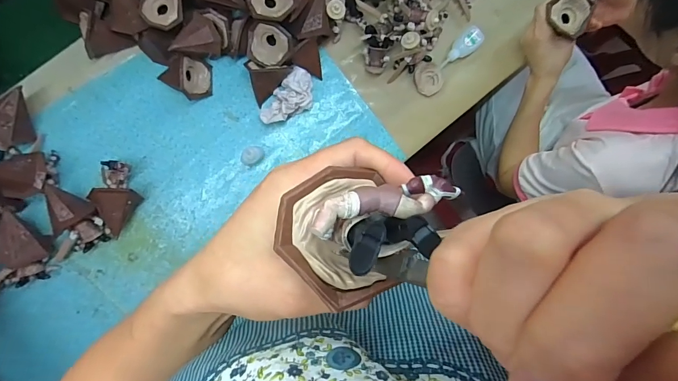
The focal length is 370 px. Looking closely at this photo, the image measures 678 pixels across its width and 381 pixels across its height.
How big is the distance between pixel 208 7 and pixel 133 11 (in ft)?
0.324

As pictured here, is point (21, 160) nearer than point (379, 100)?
Yes

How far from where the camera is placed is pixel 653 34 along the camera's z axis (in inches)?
15.26

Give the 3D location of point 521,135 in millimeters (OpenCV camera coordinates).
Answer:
(316, -95, 646)

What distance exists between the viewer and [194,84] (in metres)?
0.548

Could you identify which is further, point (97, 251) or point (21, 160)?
point (97, 251)

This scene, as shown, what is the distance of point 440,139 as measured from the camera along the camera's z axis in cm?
106.4

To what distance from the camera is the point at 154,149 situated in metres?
0.565

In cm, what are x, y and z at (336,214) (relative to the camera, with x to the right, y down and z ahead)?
(-0.1, 0.8, 13.1)

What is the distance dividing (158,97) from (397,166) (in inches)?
19.69

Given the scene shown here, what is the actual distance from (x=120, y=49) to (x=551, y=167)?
66.7 cm

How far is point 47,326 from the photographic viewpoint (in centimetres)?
56.0

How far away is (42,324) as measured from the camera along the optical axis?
0.557 meters

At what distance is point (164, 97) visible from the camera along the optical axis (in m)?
0.564

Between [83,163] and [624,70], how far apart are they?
1690mm

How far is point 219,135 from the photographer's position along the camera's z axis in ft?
1.890

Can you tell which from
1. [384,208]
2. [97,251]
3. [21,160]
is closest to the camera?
[384,208]

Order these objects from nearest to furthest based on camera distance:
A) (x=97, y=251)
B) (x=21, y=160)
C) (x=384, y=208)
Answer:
(x=384, y=208)
(x=21, y=160)
(x=97, y=251)

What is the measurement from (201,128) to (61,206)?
0.210 meters

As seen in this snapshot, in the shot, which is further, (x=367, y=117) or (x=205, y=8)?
(x=367, y=117)

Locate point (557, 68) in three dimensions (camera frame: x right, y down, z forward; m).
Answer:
(0.341, -0.191, 0.584)

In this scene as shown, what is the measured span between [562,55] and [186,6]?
0.559 m

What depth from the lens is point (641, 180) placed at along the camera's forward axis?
1.455 feet
